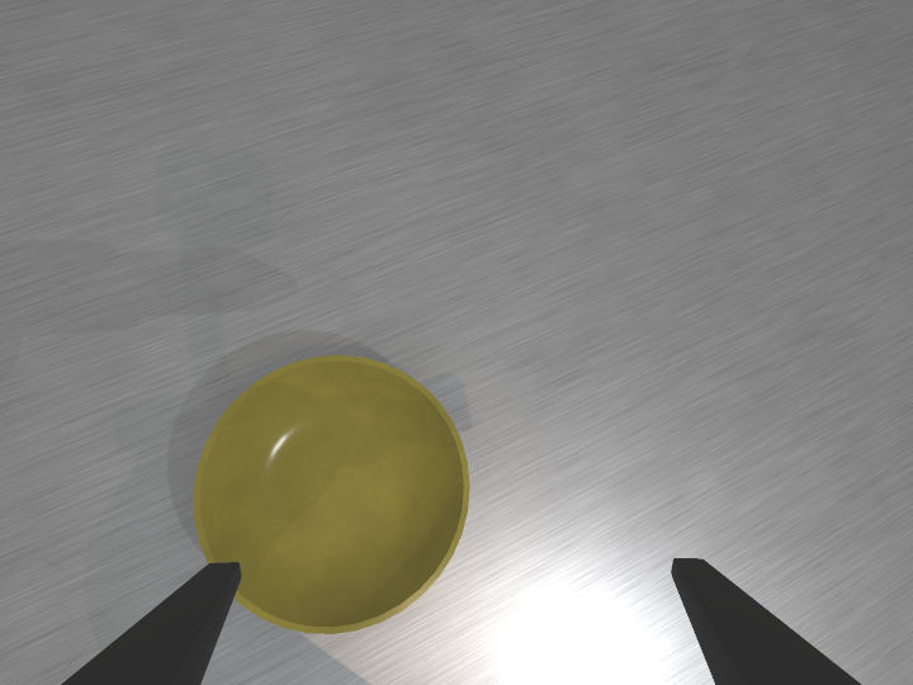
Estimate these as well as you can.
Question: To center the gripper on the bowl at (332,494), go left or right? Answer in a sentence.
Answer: Relative to the gripper, the bowl at (332,494) is on the left.

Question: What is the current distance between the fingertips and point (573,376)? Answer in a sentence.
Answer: Distance from the claw tips to point (573,376) is estimated at 217 mm.

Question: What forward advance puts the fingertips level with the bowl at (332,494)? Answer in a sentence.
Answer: The forward distance from the fingertips along the approach axis to the bowl at (332,494) is 143 mm.

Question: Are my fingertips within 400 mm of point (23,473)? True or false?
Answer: true

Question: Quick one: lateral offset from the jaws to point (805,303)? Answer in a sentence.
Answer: With respect to the gripper tips, the lateral displacement of point (805,303) is 228 mm to the right.

